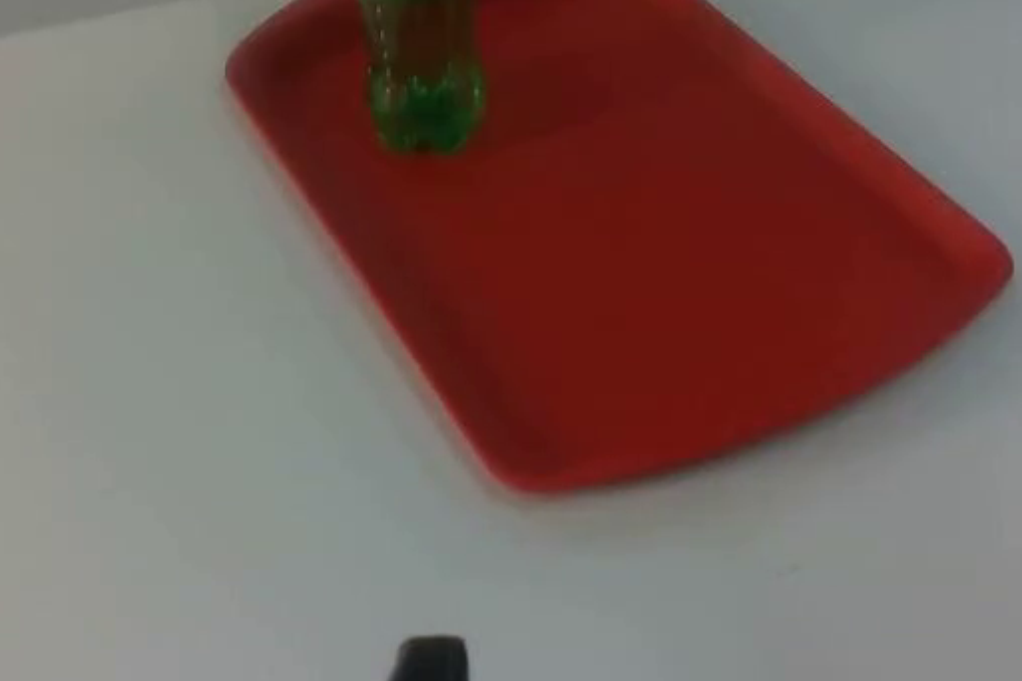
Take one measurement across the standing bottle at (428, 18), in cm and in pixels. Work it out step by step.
True span ≈ 5.4 cm
Endpoints: (360, 21), (474, 16)
Span in pixels = √((474 - 360)² + (21 - 16)²) = 114 px
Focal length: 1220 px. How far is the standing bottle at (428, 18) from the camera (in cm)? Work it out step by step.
Depth = focal length · true span / span in pixels = 1220 · 5.4 / 114 = 57.8 cm
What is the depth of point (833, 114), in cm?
61.7
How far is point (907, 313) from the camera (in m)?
0.539
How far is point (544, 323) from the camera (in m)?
0.546
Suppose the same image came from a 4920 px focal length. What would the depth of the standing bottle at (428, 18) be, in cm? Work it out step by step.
Depth = focal length · true span / span in pixels = 4920 · 5.4 / 114 = 233.1 cm
